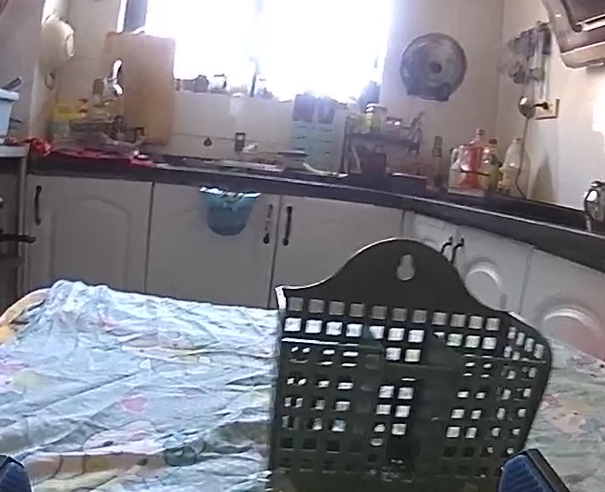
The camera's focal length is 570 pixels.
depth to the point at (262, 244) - 72.9 inches.
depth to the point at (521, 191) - 80.1 inches.
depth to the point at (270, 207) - 72.4 inches.
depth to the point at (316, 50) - 94.8 inches.
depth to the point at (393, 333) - 15.9 inches.
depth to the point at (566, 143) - 75.0 inches.
